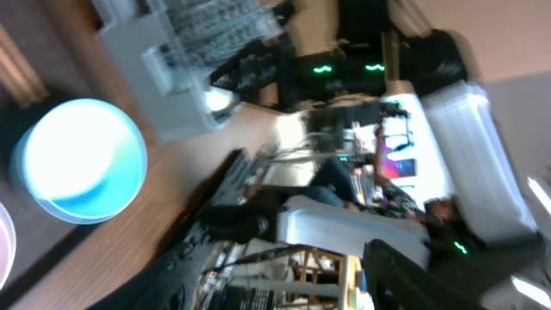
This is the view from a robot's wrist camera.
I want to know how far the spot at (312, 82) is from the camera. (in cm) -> 32.5 centimeters
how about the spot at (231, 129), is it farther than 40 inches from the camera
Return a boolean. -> false
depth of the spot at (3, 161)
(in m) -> 0.247 meters
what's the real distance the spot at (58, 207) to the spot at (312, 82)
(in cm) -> 28.3 centimeters
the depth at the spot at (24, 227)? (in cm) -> 25.8 centimeters
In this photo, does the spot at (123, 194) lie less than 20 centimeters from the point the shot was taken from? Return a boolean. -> false
